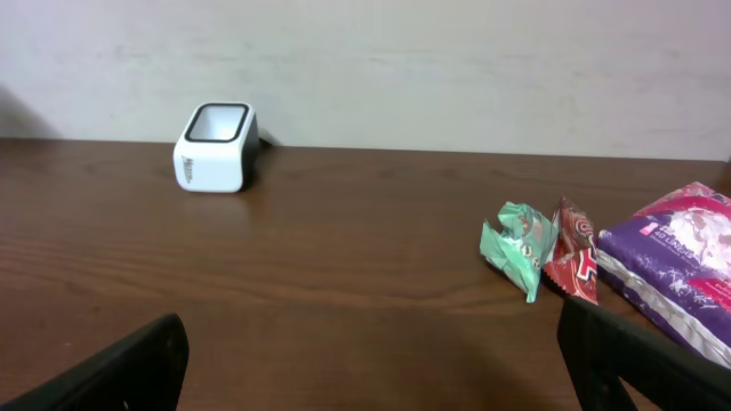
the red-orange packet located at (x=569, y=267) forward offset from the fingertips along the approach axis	19.1 cm
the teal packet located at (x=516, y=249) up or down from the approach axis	Down
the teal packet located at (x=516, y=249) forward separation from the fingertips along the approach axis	20.9 cm
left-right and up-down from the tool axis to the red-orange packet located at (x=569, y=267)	Right by 17.4 cm, down by 10.8 cm
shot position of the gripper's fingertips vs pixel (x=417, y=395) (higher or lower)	Higher
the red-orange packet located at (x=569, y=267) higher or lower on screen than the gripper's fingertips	Higher
